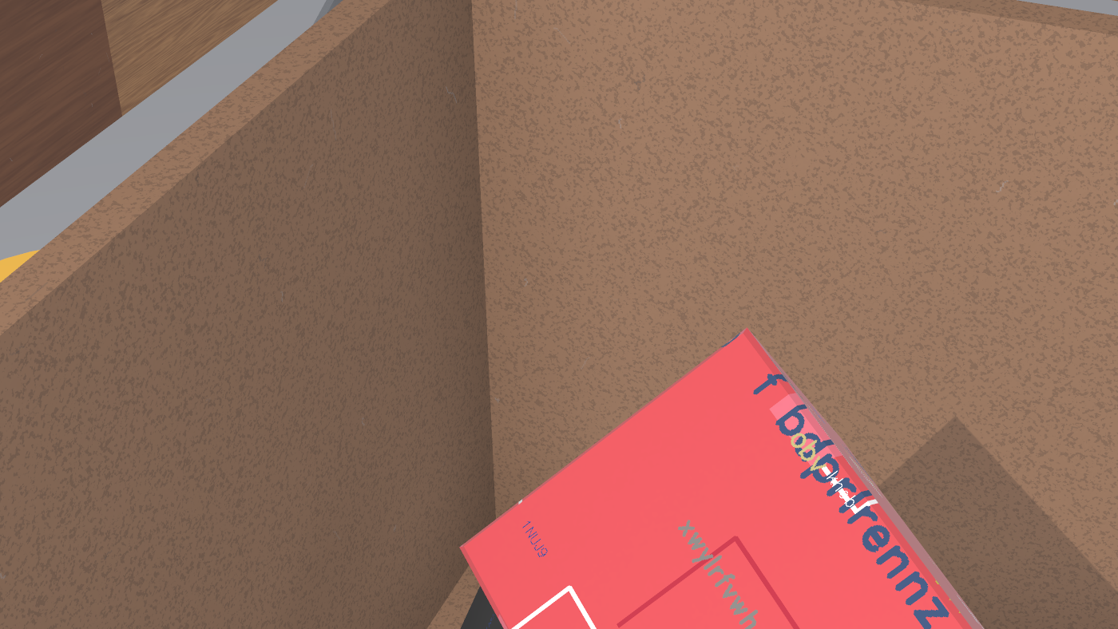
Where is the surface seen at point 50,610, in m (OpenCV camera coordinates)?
(-0.080, 0.047, 0.269)

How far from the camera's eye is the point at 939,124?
339 millimetres

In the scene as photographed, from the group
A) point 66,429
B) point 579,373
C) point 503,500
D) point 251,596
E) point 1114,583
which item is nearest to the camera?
point 66,429

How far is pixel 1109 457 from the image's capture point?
0.366 metres

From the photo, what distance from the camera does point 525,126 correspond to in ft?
1.244

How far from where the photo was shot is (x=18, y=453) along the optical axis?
0.252m

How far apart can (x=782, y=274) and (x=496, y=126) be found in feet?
0.236

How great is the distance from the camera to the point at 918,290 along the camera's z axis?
14.25 inches

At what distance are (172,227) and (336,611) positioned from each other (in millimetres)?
123

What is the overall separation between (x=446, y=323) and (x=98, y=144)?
28.6cm

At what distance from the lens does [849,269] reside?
366 millimetres

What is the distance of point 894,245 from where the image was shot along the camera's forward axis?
358mm

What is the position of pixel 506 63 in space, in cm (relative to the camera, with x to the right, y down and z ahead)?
(-1.1, -5.5, 37.2)

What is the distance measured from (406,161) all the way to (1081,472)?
0.527 feet

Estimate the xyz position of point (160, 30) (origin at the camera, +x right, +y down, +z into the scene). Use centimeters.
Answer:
(-66.4, -47.2, 283.8)

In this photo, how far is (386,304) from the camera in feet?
1.181

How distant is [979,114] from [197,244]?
0.503 ft

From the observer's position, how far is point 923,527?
0.397 meters

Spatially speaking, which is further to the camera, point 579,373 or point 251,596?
point 579,373

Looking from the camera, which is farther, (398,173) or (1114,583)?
(1114,583)

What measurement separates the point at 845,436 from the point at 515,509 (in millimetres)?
190

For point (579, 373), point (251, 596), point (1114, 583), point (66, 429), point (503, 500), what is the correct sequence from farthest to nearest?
point (503, 500) → point (579, 373) → point (1114, 583) → point (251, 596) → point (66, 429)

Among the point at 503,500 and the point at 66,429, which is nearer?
the point at 66,429
